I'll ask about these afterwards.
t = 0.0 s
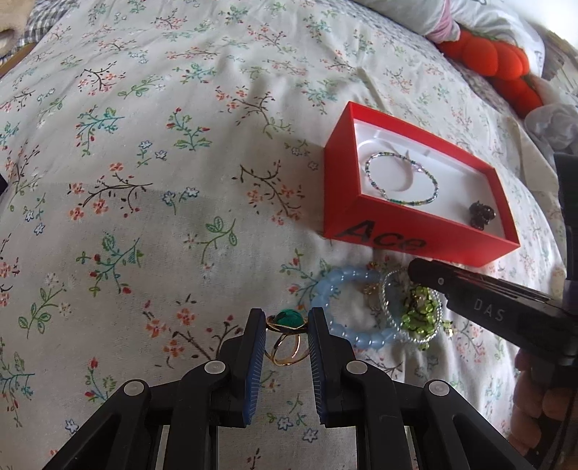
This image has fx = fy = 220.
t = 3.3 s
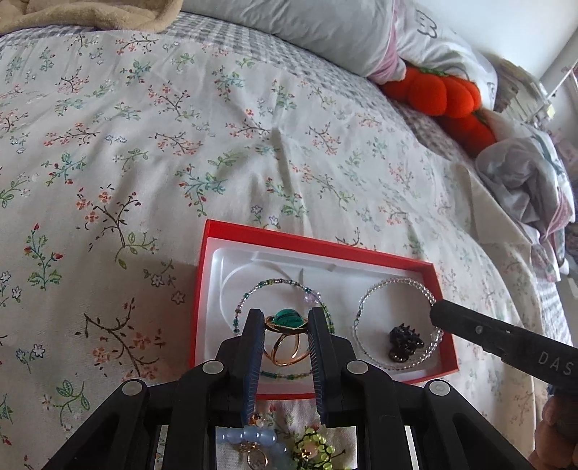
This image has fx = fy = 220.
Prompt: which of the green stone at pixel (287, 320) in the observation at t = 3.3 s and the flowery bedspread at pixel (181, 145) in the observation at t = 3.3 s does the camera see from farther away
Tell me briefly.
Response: The farther one is the flowery bedspread.

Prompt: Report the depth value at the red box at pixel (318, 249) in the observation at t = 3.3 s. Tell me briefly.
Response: Around 16.9 cm.

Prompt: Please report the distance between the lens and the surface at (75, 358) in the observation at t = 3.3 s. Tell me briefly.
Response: Somewhere near 10.7 cm.

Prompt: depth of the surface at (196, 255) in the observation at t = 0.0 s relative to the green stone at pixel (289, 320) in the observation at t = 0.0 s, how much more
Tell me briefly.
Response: The surface at (196, 255) in the observation at t = 0.0 s is 3.3 cm farther back.

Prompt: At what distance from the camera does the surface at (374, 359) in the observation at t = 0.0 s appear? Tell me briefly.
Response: The camera is 16.6 cm from the surface at (374, 359) in the observation at t = 0.0 s.

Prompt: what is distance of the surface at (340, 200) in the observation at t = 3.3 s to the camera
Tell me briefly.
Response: Depth: 28.1 cm.

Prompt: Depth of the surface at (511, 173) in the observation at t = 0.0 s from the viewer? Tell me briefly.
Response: Roughly 37.7 cm.

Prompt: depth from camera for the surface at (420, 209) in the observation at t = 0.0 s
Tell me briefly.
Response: Around 18.4 cm.

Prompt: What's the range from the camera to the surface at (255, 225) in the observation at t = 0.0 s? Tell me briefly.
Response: I'd say 17.6 cm.

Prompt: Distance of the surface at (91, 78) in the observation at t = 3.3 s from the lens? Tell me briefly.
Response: The surface at (91, 78) in the observation at t = 3.3 s sits about 23.6 cm away.

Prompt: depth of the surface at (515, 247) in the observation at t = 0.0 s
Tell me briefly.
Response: About 17.8 cm from the camera.

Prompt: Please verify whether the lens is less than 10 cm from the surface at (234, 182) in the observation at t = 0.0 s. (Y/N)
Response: N

